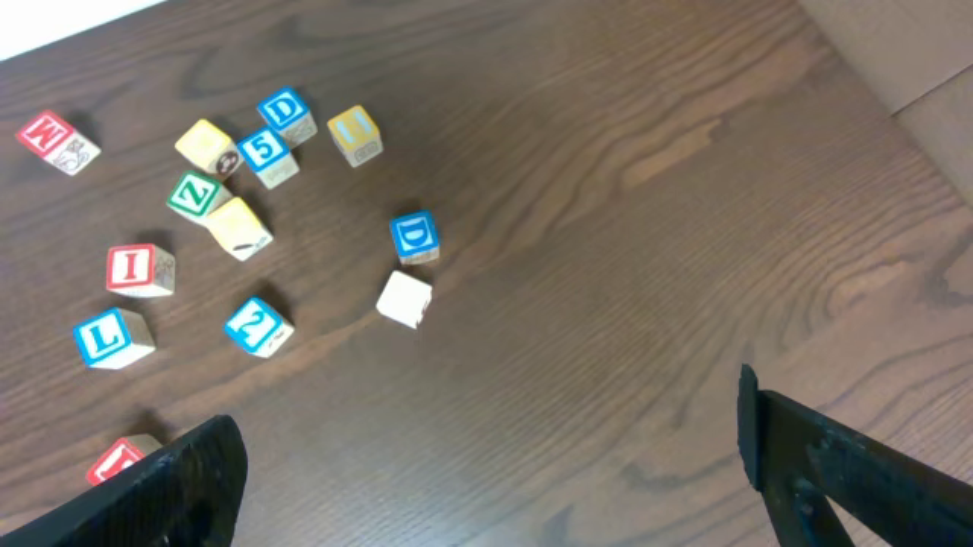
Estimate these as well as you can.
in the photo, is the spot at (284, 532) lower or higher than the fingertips Lower.
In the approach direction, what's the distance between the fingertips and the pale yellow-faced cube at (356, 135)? Roughly 32.7cm.
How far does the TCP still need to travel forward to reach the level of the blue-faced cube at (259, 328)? Roughly 22.4cm.
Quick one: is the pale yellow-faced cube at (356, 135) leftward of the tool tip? Yes.
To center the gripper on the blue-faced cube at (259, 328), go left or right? Left.
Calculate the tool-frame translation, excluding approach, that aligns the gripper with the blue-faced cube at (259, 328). 15.8cm left, 10.9cm down.
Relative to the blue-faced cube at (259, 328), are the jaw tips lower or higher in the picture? Lower.
